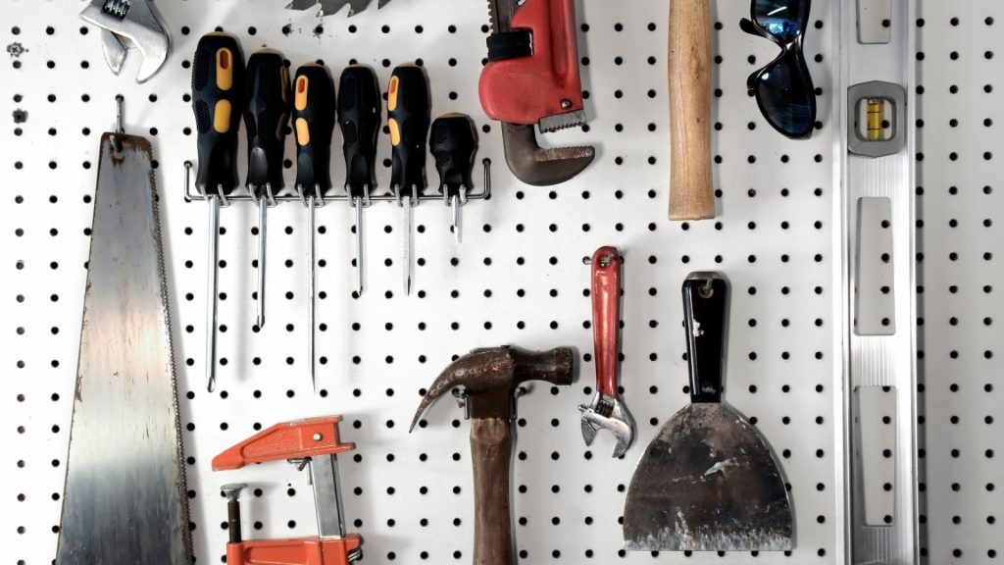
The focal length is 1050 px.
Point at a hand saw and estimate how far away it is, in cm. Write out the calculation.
Location: (125, 385)
Opposite edges: (121, 103), (125, 561)
Size in pixels = sqrt((125 - 121)^2 + (561 - 103)^2) = 458 px
True size ≈ 34.5 cm
Distance from the camera = focal length * true size / size in pixels = 1050 * 34.5 / 458 = 79.1 cm
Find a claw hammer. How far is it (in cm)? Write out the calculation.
Location: (494, 432)
Opposite edges: (482, 564), (502, 347)
Size in pixels = sqrt((502 - 482)^2 + (564 - 347)^2) = 218 px
True size ≈ 16.2 cm
Distance from the camera = focal length * true size / size in pixels = 1050 * 16.2 / 218 = 78.0 cm
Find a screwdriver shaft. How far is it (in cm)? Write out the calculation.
Location: (212, 292)
Opposite edges: (210, 391), (214, 196)
Size in pixels = sqrt((214 - 210)^2 + (391 - 196)^2) = 195 px
True size ≈ 14.6 cm
Distance from the camera = focal length * true size / size in pixels = 1050 * 14.6 / 195 = 78.6 cm
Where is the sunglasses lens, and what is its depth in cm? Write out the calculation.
Location: (787, 96)
Opposite edges: (778, 61), (797, 136)
Size in pixels = sqrt((797 - 778)^2 + (136 - 61)^2) = 77 px
True size ≈ 5.8 cm
Distance from the camera = focal length * true size / size in pixels = 1050 * 5.8 / 77 = 79.1 cm
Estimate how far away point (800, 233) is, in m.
0.813
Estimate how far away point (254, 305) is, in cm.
81.0
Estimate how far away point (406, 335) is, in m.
0.813
